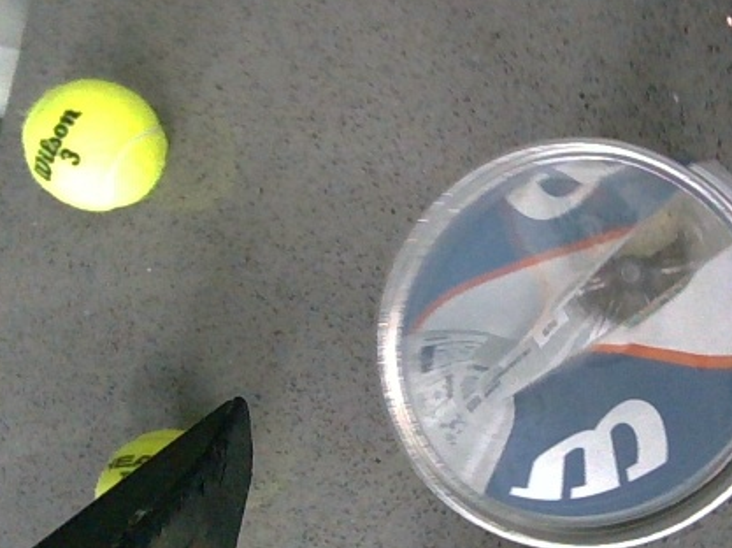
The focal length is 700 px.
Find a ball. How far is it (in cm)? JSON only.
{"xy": [97, 148], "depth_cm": 34.8}
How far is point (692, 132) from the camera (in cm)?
31.3
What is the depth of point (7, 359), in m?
0.445
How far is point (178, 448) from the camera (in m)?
0.085
